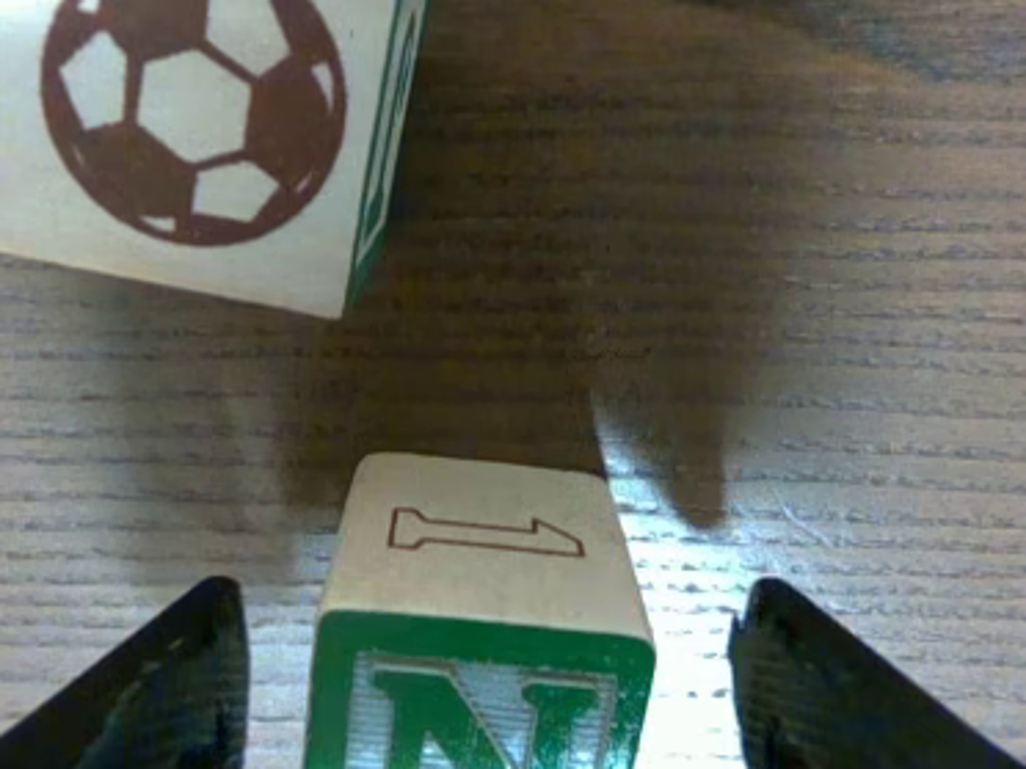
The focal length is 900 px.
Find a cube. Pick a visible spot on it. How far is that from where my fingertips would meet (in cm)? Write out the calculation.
Where the fingertips would meet: at (475, 631), depth ≈ 9.5 cm
Cube: at (486, 646), depth ≈ 7.5 cm
Ahead = object depth - fingertip depth = 7.5 - 9.5 = -2.0 cm
Right of the fingertips ≈ 0.1 cm
Down from the fingertips ≈ -0.6 cm
Straight-line distance = √(ahead² + right² + down²) = √((-2.0)² + 0.1² + (-0.6)²) = 2.1 cm
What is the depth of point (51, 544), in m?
0.11
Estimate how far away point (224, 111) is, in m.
0.06
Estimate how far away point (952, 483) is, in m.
0.11
